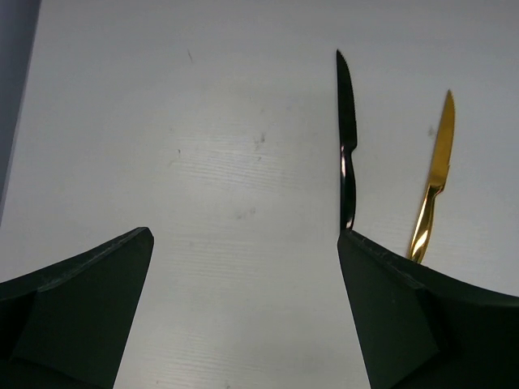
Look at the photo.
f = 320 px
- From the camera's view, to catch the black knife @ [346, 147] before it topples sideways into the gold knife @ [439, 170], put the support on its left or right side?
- right
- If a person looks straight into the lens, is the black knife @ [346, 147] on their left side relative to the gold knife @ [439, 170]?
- no
